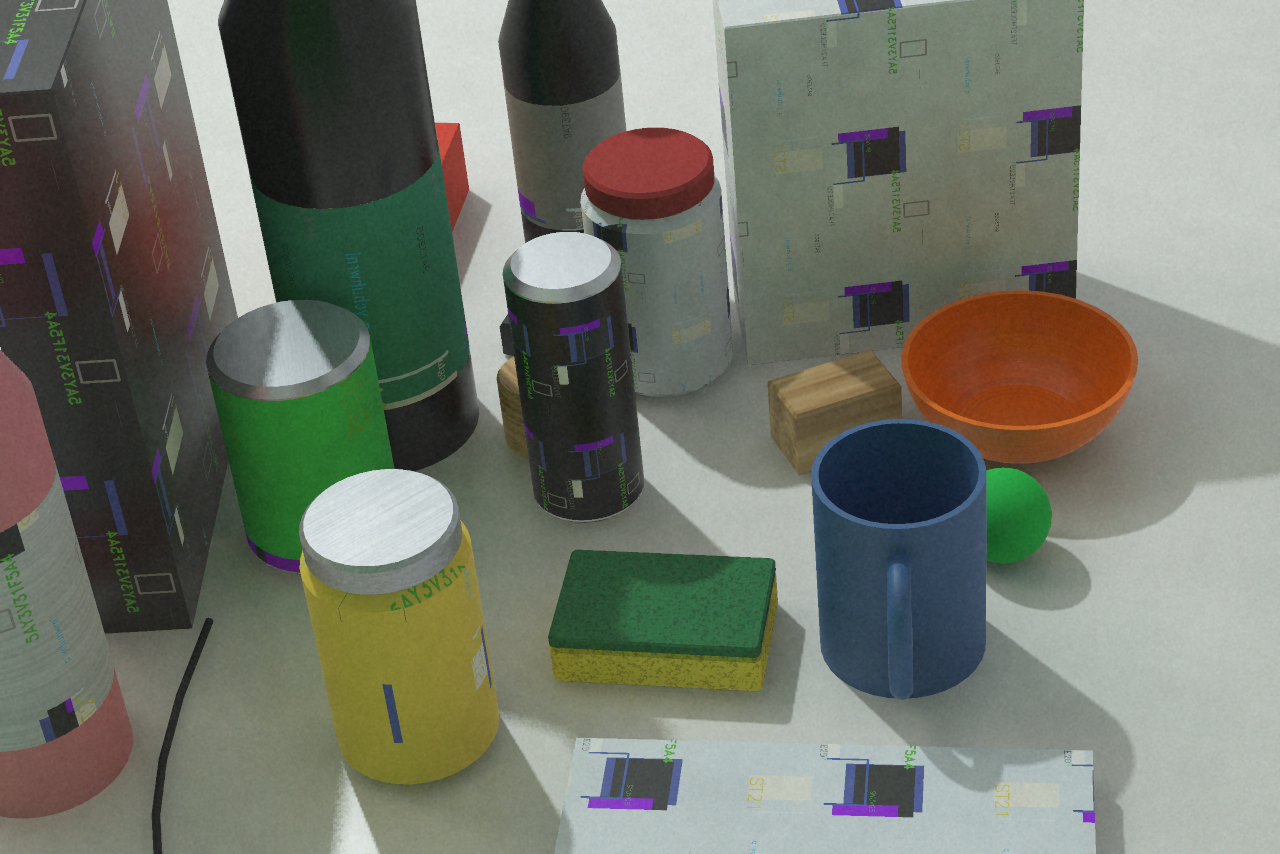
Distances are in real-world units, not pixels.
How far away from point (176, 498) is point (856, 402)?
1.041ft

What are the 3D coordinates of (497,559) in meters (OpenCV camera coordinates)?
(-0.066, 0.061, 1.169)

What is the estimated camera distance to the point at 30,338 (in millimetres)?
1047

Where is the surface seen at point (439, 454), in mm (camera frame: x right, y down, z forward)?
(-98, 13, 1228)

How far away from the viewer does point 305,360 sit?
111.7 cm

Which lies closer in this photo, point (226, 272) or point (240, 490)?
point (240, 490)

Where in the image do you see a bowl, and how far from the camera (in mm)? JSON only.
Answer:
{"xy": [1020, 372], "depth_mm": 1233}

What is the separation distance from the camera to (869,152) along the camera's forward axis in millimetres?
1200

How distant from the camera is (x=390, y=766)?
1.045 m

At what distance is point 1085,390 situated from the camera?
1215 millimetres

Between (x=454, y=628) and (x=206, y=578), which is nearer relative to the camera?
(x=454, y=628)

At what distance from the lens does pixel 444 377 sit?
120.8 centimetres

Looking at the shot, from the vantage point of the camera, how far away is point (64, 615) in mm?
1017

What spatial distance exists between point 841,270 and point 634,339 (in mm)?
108

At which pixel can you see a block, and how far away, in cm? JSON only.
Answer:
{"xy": [829, 404], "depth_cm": 118.0}

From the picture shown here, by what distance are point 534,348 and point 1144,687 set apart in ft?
0.996

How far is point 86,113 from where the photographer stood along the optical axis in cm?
102.2

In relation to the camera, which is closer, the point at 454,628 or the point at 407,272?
the point at 454,628

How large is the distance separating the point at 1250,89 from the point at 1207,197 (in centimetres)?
11.7
